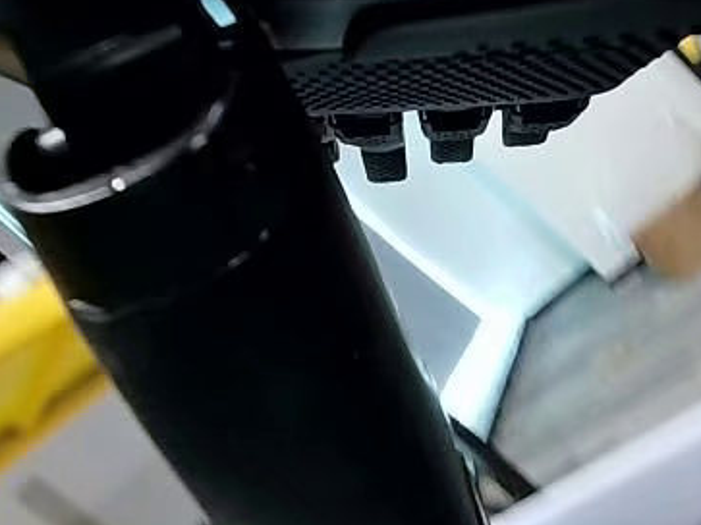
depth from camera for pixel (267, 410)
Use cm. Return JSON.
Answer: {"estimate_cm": 6.4}
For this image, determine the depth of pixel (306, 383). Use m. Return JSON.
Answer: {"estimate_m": 0.063}
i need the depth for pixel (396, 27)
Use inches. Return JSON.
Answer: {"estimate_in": 2.7}
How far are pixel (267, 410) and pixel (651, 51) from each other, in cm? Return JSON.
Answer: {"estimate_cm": 6.6}
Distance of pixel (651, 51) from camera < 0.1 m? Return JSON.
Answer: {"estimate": true}
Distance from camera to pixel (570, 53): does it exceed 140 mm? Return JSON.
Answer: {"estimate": false}
